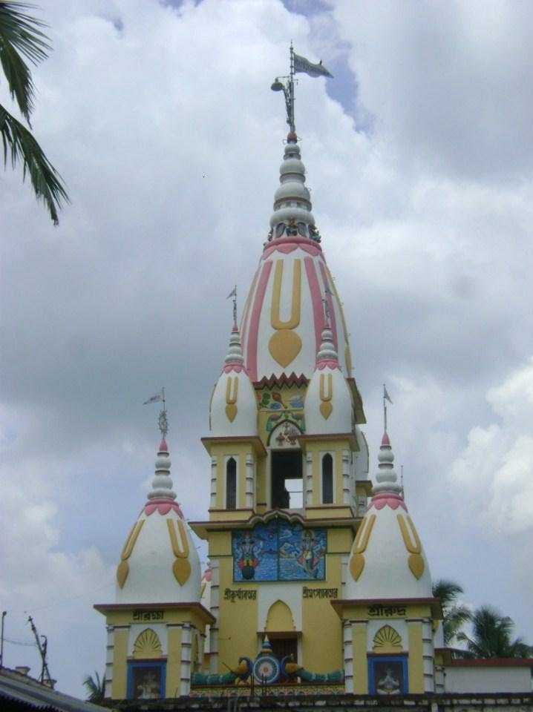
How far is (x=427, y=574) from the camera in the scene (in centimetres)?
3192

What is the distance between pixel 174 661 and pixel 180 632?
732mm

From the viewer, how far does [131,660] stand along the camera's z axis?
103 ft

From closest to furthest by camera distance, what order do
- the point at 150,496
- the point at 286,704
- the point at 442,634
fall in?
the point at 286,704, the point at 150,496, the point at 442,634

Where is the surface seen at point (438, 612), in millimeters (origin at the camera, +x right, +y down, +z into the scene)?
(4350, 6492, 31906)

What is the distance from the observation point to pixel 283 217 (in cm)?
4066

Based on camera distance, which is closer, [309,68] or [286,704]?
[286,704]

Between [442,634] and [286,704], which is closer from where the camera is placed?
[286,704]

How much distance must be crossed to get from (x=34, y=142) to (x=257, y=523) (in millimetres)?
22343

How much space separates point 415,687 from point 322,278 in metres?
13.6

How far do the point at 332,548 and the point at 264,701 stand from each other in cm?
619

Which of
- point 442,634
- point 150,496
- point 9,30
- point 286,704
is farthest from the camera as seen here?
point 442,634

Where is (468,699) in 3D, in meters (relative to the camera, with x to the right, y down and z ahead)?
(4.46, 7.58, 27.81)

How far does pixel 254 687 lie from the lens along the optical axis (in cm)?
3119

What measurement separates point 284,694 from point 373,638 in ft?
8.42

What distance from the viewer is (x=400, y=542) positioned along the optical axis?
31.7 meters

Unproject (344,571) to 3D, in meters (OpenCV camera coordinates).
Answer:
(2.07, 5.75, 33.62)

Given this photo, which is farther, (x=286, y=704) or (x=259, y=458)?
(x=259, y=458)

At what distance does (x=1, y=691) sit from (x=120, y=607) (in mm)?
13229

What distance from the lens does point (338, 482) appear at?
34.6 metres

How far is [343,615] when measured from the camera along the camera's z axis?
103ft

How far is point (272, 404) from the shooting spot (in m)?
36.9

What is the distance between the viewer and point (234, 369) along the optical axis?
36.4m
